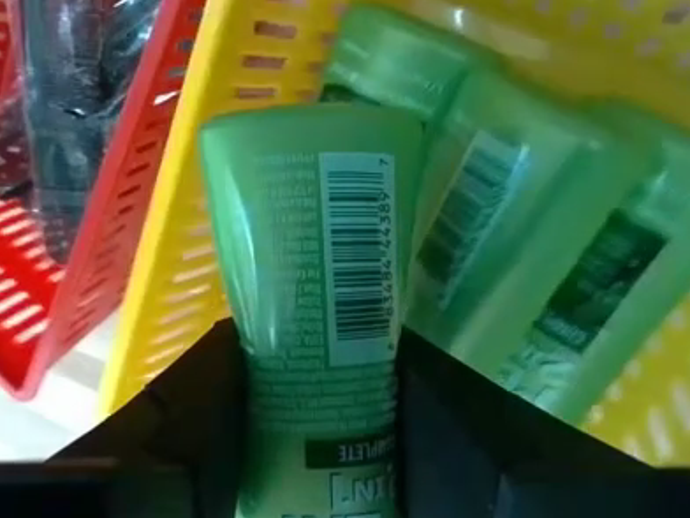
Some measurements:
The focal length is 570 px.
- Please tell me the depth of the point at 389,494 as seen from the camera. Report lengths in centimetres. Round it. Number only.
= 9
- depth from camera for the point at 289,436
Report lengths in centimetres. Round it. Number only.
= 8
- How much distance separates the camera from the bright green tube at 310,228, in centimetres? Round it. Number only.
= 8
